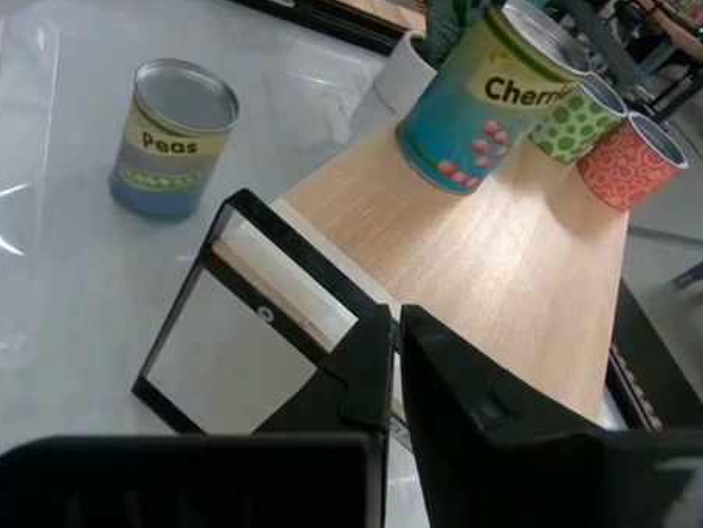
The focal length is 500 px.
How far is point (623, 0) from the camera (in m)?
3.443
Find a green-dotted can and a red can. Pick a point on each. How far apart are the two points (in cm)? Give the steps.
Green-dotted can: pixel (589, 115), depth: about 39.7 cm
Red can: pixel (630, 163), depth: about 40.4 cm
Difference in the image plane: about 5.2 cm
Depth difference = 40.4 - 39.7 = 0.7 cm
Total distance = sqrt(difference in the image plane^2 + depth difference^2) = sqrt(5.2^2 + 0.7^2) = 5.2 cm
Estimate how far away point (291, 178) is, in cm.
47.5
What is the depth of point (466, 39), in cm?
27.8
